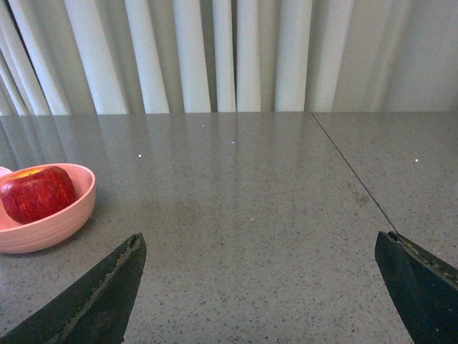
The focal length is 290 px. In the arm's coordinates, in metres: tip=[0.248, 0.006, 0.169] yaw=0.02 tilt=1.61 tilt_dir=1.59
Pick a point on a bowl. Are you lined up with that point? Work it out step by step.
Bowl: at (49, 222)
Where the gripper would land if lowered vertically: below the image
Offset right in the image ≈ -0.190 m
Offset up in the image ≈ 0.148 m
Image right, in the arm's axes = (cos(yaw), sin(yaw)) = (cos(0.02), sin(0.02)) = (1.000, 0.020)
Image up, in the arm's axes = (-sin(yaw), cos(yaw)) = (-0.020, 1.000)
Move = offset right · image right + offset up · image up = -0.190 · (1.000, 0.020) + 0.148 · (-0.020, 1.000) = (-0.193, 0.144) m
New position = tip + move = (0.248, 0.006) + (-0.193, 0.144) = (0.055, 0.150) m
Length of the move = √((-0.193)² + 0.144²) = 0.241 m
Lined up (within 0.02 m)? 0.241 ≥ 0.02, so no
